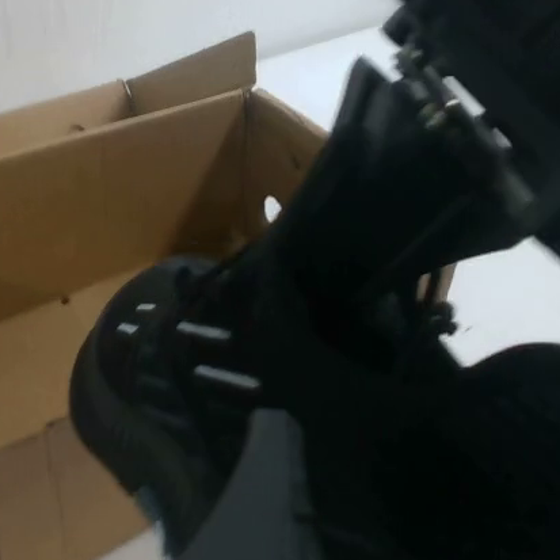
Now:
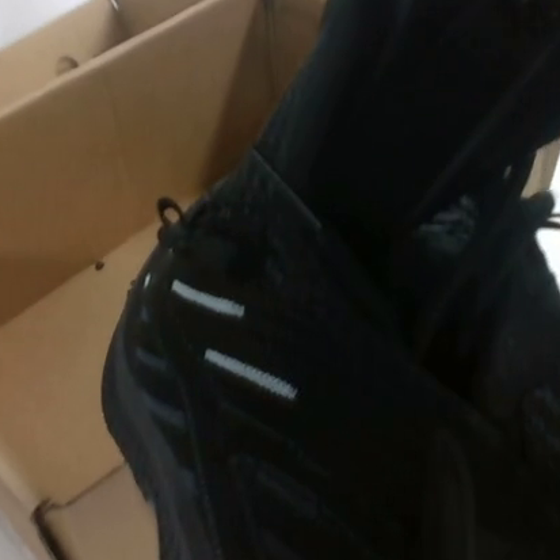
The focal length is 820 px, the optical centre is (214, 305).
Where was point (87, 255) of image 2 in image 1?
[57, 289]
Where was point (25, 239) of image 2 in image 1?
[5, 263]
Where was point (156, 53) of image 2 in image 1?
[147, 134]
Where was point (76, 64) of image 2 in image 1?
[82, 129]
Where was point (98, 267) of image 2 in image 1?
[64, 302]
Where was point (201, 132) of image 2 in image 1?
[174, 206]
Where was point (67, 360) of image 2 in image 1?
[18, 370]
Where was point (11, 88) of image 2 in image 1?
[23, 141]
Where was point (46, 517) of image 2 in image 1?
out of view
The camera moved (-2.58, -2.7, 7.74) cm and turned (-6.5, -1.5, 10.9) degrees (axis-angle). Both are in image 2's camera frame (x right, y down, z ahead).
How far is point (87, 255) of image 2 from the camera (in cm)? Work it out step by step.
Match in image 1: (57, 289)
Lens distortion: small
Without the rotation = (57, 289) rotated by (6.5, 1.5, -10.9) degrees = (69, 224)
Disparity in y = 224 − 255 = -31 px
Pixels from centre = 224 − 305 = -81 px
Depth = (focal length × move down − pixels from centre × move ahead) ÷ disparity = (820 × (-2.7) − (-81) × 7.74) ÷ (-31) = (-2214 − (-626.94)) ÷ (-31) = -1587.06 ÷ (-31) = 51.2 cm
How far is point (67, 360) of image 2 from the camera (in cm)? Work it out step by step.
Match in image 1: (18, 370)
Lens distortion: small
Without the rotation = (18, 370) rotated by (6.5, 1.5, -10.9) degrees = (48, 311)
Disparity in y = 311 − 360 = -49 px
Pixels from centre = 311 − 305 = 6 px
Depth = (focal length × move down − pixels from centre × move ahead) ÷ disparity = (820 × (-2.7) − 6 × 7.74) ÷ (-49) = (-2214 − 46.44) ÷ (-49) = -2260.44 ÷ (-49) = 46.1 cm
